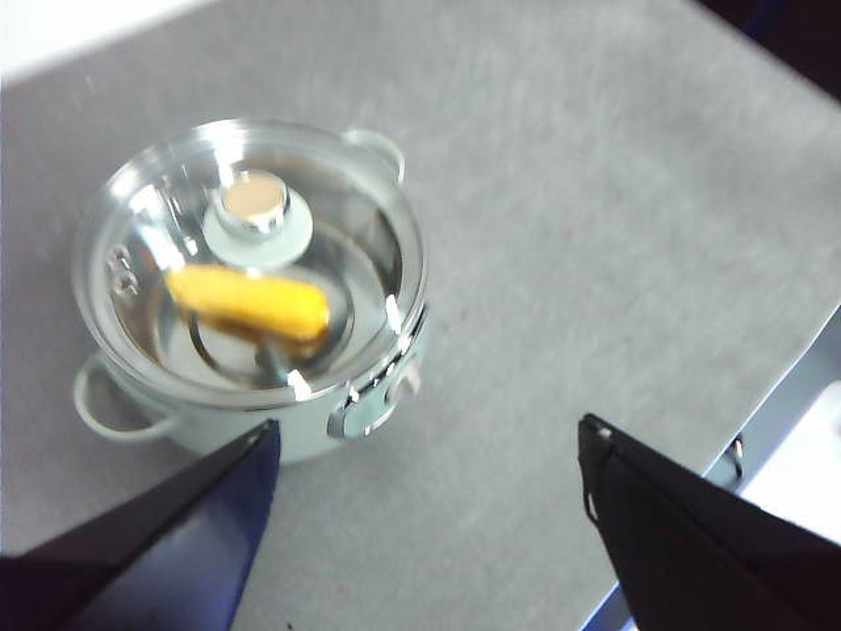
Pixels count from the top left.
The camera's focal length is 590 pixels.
1. When you look at this photo, can you tell me which of the two, the corn at [287, 308] or the lid at [250, 266], is positioned farther away from the camera that took it?
corn
2. From this photo, how wide is the lid at [250, 266] in centimetres? Roughly is fine.
24
